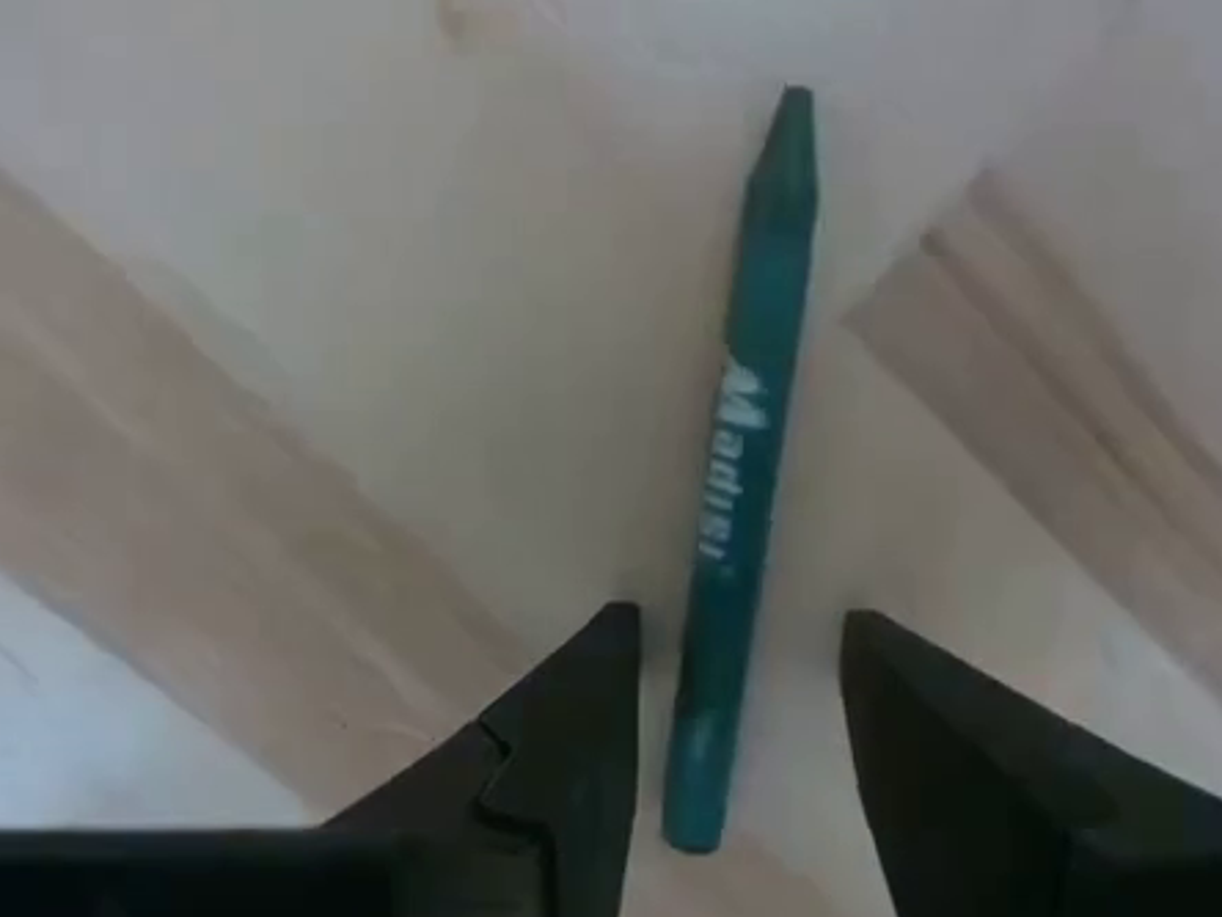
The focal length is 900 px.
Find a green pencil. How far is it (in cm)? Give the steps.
Position in the image: (733, 488)
Opposite edges: (691, 851), (797, 87)
Span in pixels = sqrt((797 - 691)^2 + (851 - 87)^2) = 771 px
Physical span ≈ 8.7 cm
Depth = focal length * physical span / span in pixels = 900 * 8.7 / 771 = 10.2 cm
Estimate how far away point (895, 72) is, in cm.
9.0
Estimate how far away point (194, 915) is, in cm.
3.6
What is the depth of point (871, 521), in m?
0.10
